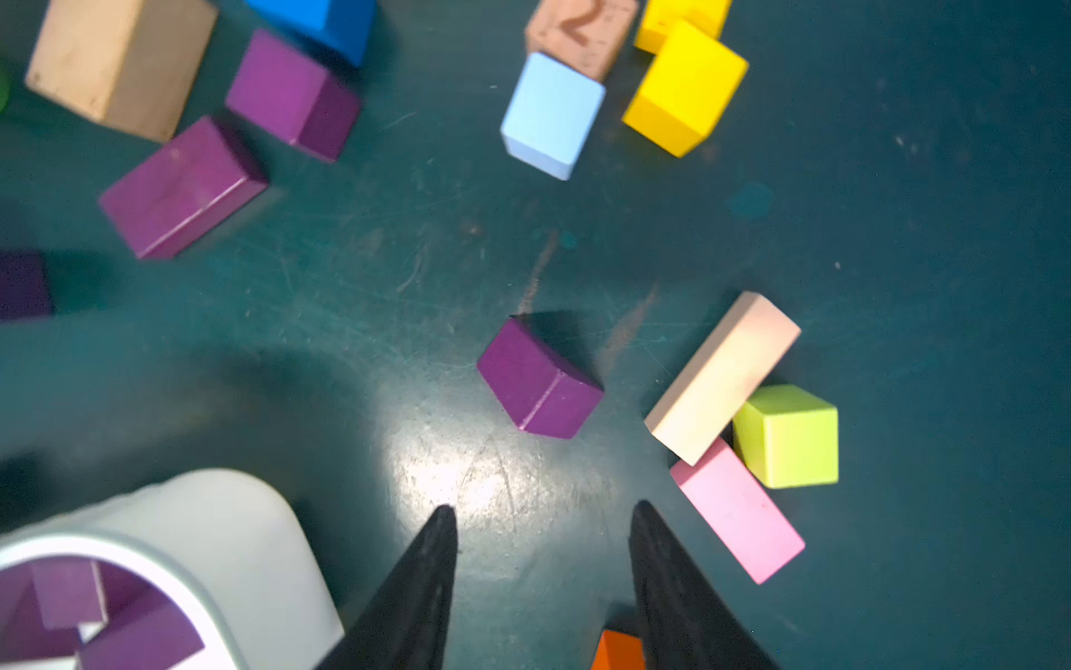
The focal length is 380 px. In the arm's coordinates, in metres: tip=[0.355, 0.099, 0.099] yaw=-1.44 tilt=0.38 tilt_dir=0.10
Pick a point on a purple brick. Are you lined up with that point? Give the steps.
Purple brick: at (539, 377)
Where the gripper would land: (535, 436)
Gap right in the picture ≈ 0.002 m
Gap up in the picture ≈ 0.024 m
Picture right, in the arm's axes = (cos(yaw), sin(yaw)) = (cos(-1.44), sin(-1.44)) = (0.130, -0.991)
Picture up, in the arm's axes = (-sin(yaw), cos(yaw)) = (0.991, 0.130)
Move = gap right × picture right + gap up × picture up = 0.002 × (0.130, -0.991) + 0.024 × (0.991, 0.130) = (0.024, 0.001) m
New position = tip + move = (0.355, 0.099) + (0.024, 0.001) = (0.379, 0.100) m
Distance to move = √(0.024² + 0.001²) = 0.024 m
Lined up (within 0.02 m)? 0.024 ≥ 0.02, so no
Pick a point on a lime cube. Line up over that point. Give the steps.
Lime cube: at (789, 435)
Where the gripper would land: (535, 436)
Gap right in the picture ≈ 0.102 m
Gap up in the picture ≈ 0.003 m
Picture right, in the arm's axes = (cos(yaw), sin(yaw)) = (cos(-1.44), sin(-1.44)) = (0.130, -0.991)
Picture up, in the arm's axes = (-sin(yaw), cos(yaw)) = (0.991, 0.130)
Move = gap right × picture right + gap up × picture up = 0.102 × (0.130, -0.991) + 0.003 × (0.991, 0.130) = (0.016, -0.101) m
New position = tip + move = (0.355, 0.099) + (0.016, -0.101) = (0.371, -0.002) m
Distance to move = √(0.016² + (-0.101)²) = 0.102 m
Already lined up (within 0.02 m)? 0.102 ≥ 0.02, so no
